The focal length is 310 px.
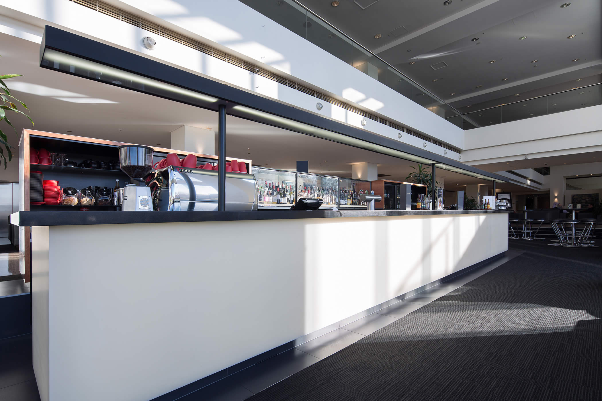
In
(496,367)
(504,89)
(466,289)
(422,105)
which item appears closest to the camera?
(496,367)

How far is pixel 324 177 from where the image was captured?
24.8 ft

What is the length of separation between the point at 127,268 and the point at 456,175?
606 inches

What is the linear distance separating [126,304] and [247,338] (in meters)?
0.72

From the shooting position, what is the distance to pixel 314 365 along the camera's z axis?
1821 millimetres

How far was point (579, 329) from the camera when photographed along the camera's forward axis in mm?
2371

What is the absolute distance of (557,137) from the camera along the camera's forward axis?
10.1m

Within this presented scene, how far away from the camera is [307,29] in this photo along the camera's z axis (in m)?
6.26

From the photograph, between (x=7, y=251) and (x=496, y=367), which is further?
(x=7, y=251)

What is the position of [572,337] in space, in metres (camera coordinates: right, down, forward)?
(1.97, 1.00, 2.22)

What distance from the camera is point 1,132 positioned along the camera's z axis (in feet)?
7.19

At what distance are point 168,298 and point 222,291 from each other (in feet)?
0.97

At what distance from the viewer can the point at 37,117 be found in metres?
5.64

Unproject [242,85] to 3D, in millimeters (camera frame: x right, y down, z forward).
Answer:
(-988, -1935, 5121)

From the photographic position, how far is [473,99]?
14023 mm

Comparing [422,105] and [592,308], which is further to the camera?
[422,105]

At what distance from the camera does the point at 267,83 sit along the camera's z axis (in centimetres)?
553

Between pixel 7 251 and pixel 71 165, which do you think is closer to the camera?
pixel 71 165

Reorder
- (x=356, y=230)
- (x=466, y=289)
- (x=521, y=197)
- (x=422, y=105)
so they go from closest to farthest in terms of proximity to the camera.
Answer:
(x=356, y=230) → (x=466, y=289) → (x=422, y=105) → (x=521, y=197)

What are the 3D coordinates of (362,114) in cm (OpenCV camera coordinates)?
(158, -223, 789)

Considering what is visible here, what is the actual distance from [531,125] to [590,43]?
9.10ft

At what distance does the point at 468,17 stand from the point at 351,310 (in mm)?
8261

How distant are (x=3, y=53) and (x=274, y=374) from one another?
15.0ft
